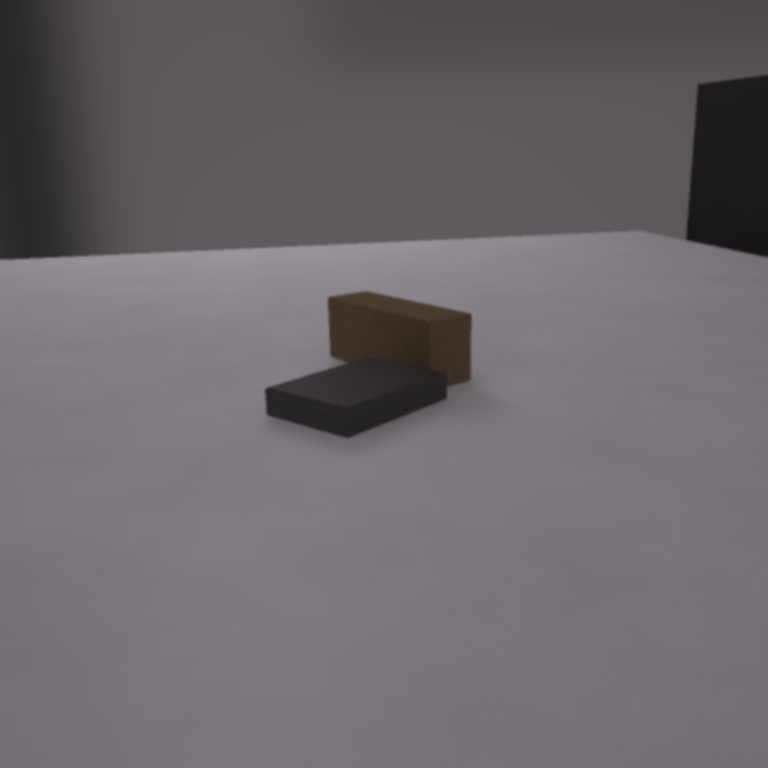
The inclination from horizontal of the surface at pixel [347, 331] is 90°.
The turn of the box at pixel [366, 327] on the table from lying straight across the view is 54°.
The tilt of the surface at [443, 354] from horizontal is 90°.
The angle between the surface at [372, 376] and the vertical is 90°.
